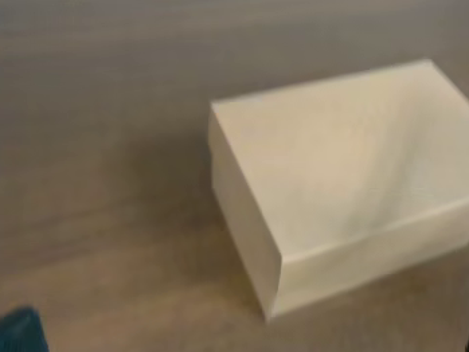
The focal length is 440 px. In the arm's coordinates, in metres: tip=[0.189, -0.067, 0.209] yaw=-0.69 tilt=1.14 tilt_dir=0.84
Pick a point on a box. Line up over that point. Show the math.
Box: pixel (367, 171)
Where the gripper would land: below the picture
Error right in the picture ~ 0.080 m
Error up in the picture ~ 0.149 m
Picture right, in the arm's axes = (cos(yaw), sin(yaw)) = (cos(-0.69), sin(-0.69)) = (0.771, -0.637)
Picture up, in the arm's axes = (-sin(yaw), cos(yaw)) = (0.637, 0.771)
Move = error right * picture right + error up * picture up = 0.080 * (0.771, -0.637) + 0.149 * (0.637, 0.771) = (0.157, 0.064) m
Target = tip + move = (0.189, -0.067) + (0.157, 0.064) = (0.346, -0.003) m
Distance to move = sqrt(0.157**2 + 0.064**2) = 0.170 m
Lined up before the move (within 0.02 m)? 0.170 >= 0.02, so no
